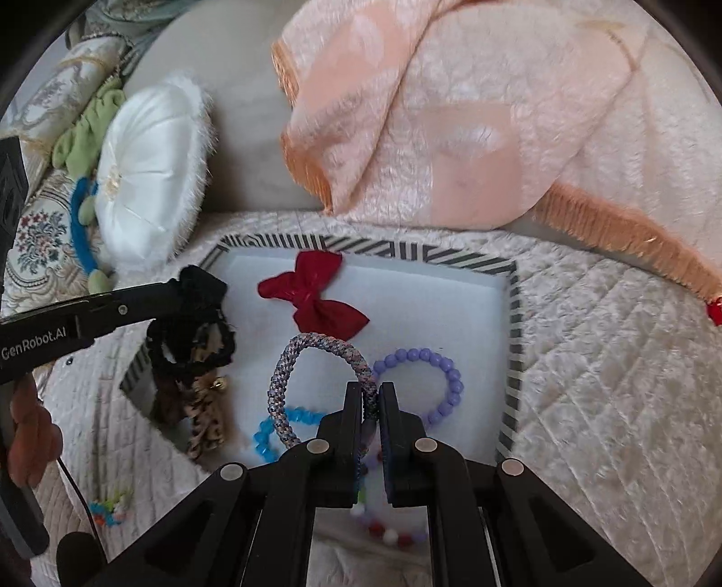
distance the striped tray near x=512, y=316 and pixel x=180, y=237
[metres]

0.452

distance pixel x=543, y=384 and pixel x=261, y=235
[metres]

0.312

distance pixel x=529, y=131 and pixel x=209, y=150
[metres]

0.421

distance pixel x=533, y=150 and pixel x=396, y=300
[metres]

0.196

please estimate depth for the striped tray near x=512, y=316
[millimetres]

187

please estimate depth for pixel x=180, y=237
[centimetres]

35.7

